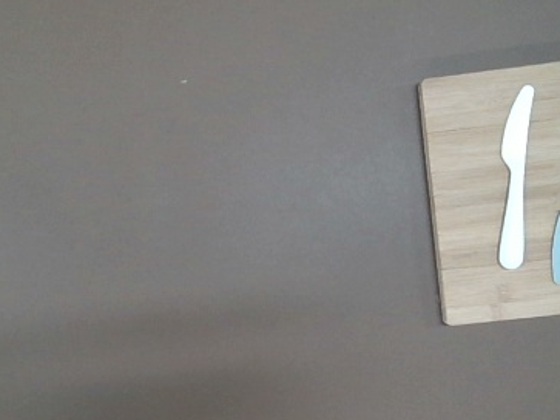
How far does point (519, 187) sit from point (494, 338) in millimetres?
149

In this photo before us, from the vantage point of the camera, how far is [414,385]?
586 millimetres

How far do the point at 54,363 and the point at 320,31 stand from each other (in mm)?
429

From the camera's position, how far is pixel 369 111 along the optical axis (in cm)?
59.8

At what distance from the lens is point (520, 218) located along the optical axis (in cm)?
57.6

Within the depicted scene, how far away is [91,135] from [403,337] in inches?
14.66

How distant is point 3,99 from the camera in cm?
60.9

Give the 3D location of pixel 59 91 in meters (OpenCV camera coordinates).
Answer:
(-0.224, -0.119, 0.608)

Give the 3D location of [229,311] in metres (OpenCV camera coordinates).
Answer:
(-0.051, 0.102, 0.594)

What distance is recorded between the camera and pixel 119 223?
1.971 ft

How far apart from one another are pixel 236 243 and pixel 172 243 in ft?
0.215

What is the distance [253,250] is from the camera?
1.954 feet

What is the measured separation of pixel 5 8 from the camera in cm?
61.2

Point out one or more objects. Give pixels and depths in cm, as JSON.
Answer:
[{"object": "wooden cutting board", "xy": [466, 227], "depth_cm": 57.8}]

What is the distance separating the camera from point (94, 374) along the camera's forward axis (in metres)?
0.595
